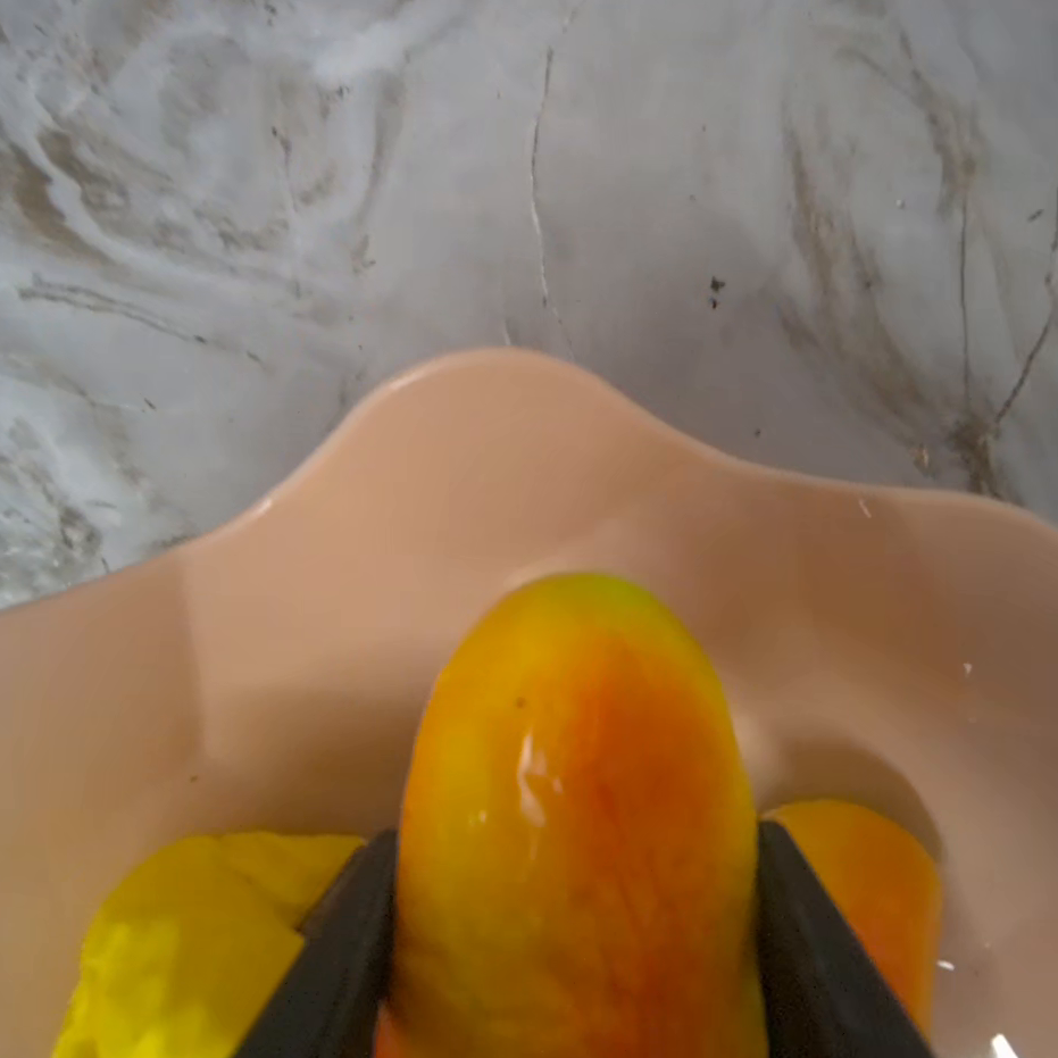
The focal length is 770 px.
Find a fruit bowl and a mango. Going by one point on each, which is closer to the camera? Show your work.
Fruit bowl: pixel (197, 694), depth ≈ 13.8 cm
Mango: pixel (575, 983), depth ≈ 7.0 cm
Comparison: 7.0 < 13.8
Closer to the camera: mango
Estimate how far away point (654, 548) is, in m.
0.142
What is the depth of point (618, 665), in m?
0.077
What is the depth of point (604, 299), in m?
0.184
